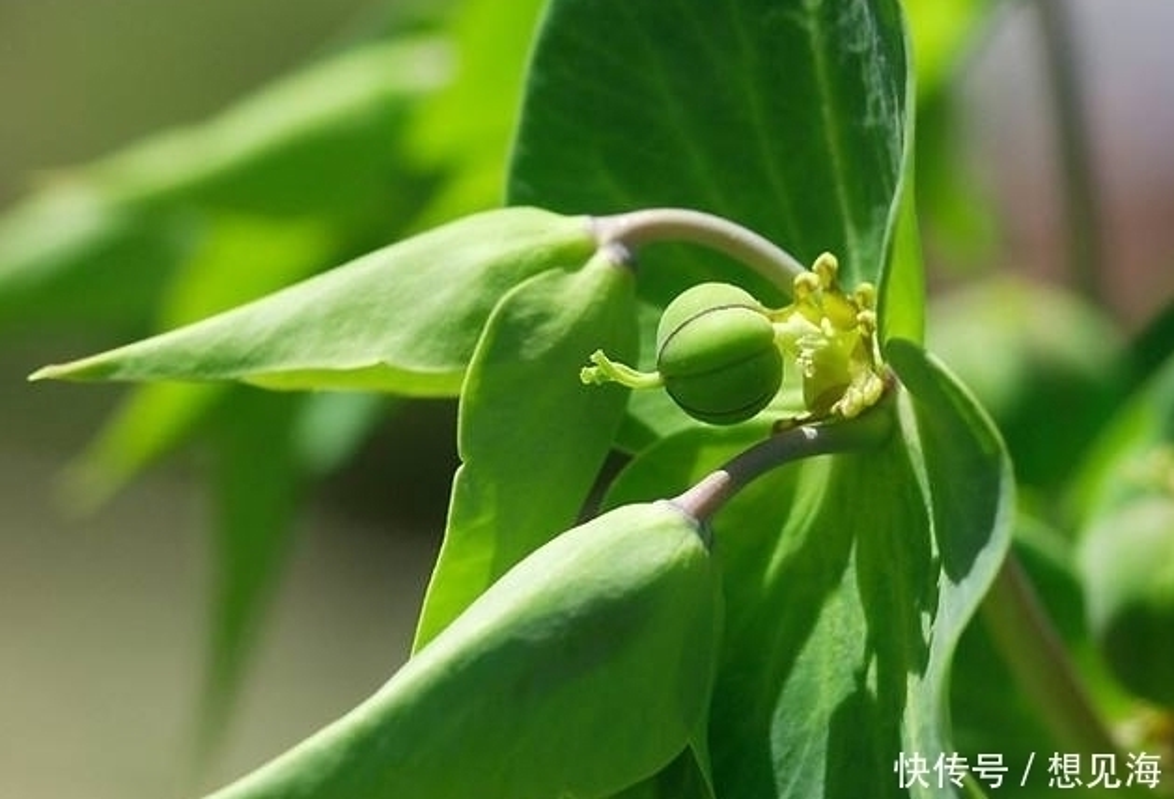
The camera is separated from the broad green leaf at (364, 314) by 177 millimetres.
Relative to the camera, the plant stem at (784, 454) sits at a depth of 174 millimetres.
As far as I can tell, the green seed capsule at (719, 353) is 171 millimetres from the camera.
distance from the plant stem at (784, 454) to the broad green leaf at (364, 314) is roughly 24 millimetres
In camera coordinates, the curved stem at (702, 236) has a depth of 180 millimetres.
Looking through the camera, the surface at (857, 379) is about 182 millimetres away.
